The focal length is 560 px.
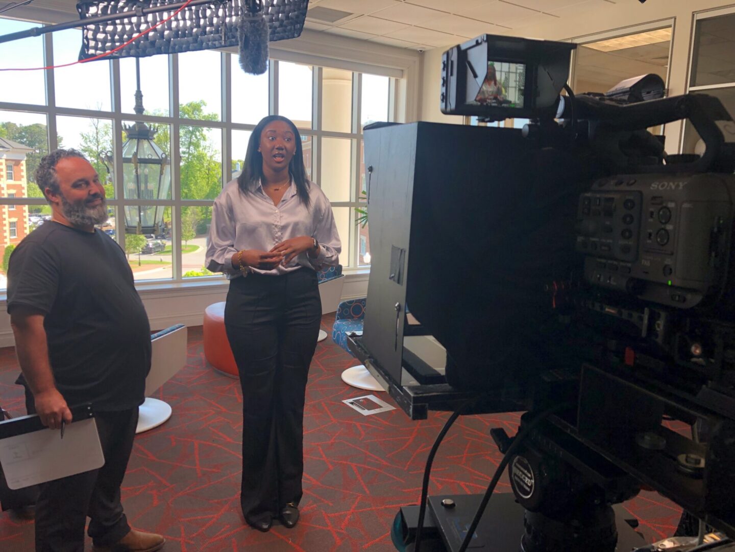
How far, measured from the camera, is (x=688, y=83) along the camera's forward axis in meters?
4.05

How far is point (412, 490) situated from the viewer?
2.40 meters

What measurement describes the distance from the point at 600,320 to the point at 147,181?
15.7 ft

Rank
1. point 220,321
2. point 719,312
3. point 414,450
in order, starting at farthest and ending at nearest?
point 220,321
point 414,450
point 719,312

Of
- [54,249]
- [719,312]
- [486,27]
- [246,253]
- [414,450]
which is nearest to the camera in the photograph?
[719,312]

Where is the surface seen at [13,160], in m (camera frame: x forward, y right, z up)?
(4.43, -2.80, 0.91)

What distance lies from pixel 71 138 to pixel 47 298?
12.0ft

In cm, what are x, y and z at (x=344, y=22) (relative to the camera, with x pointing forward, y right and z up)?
(507, -21, 229)

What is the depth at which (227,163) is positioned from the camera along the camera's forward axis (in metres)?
5.36

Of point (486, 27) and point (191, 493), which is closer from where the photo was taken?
point (191, 493)

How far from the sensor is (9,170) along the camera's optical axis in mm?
4414

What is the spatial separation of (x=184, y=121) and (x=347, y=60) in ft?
5.92

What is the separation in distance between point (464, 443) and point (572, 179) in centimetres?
229

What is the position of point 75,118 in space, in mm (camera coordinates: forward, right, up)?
(4594, -2394, 1290)

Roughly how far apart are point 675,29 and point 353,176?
323 centimetres

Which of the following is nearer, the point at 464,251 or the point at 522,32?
the point at 464,251

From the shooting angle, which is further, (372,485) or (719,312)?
(372,485)

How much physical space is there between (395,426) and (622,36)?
3.65 m

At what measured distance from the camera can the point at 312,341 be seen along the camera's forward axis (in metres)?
2.04

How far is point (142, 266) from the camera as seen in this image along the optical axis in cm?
511

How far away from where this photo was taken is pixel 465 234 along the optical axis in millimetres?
843

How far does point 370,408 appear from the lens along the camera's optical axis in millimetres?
3311

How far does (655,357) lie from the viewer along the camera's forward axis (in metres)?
0.72
